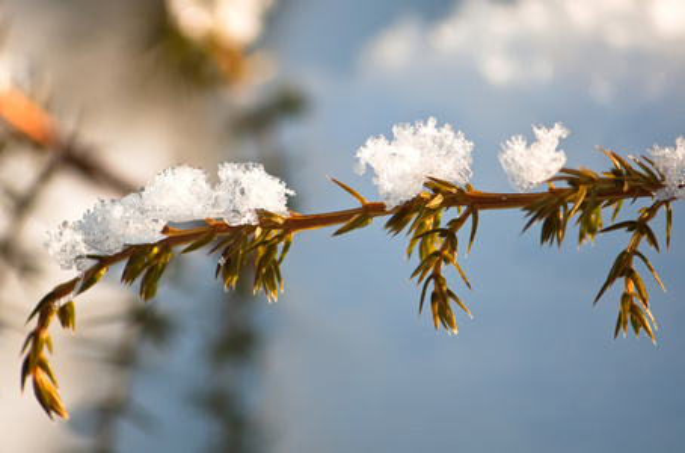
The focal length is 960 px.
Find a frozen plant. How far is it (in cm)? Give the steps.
Location: (406, 204)
Edges: (58, 258), (682, 181)
Apparent span = √((682 - 58)² + (258 - 181)²) = 629 px
Real span ≈ 8.0 cm
Depth = focal length · real span / apparent span = 960 · 8.0 / 629 = 12.2 cm
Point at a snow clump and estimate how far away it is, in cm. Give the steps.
Location: (169, 206)
Edges: (46, 245), (281, 181)
Apparent span = √((281 - 46)² + (245 - 181)²) = 244 px
Real span ≈ 3.1 cm
Depth = focal length · real span / apparent span = 960 · 3.1 / 244 = 12.2 cm
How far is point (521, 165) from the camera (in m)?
0.12
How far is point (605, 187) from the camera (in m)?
0.12
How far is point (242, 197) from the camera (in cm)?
12.3
